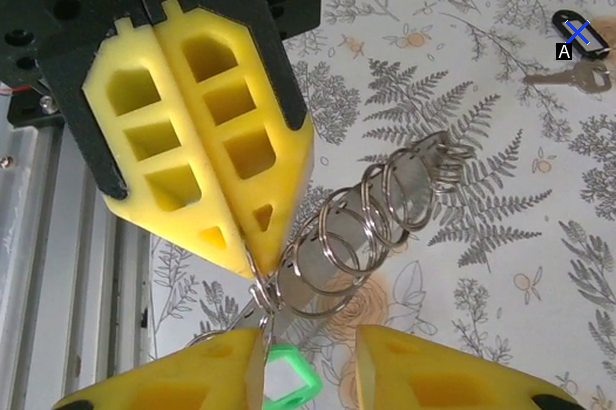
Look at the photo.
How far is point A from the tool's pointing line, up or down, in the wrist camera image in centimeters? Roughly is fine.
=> 3 up
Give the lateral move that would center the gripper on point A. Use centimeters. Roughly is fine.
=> 19 to the right
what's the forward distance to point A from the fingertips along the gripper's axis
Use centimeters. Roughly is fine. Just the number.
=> 25
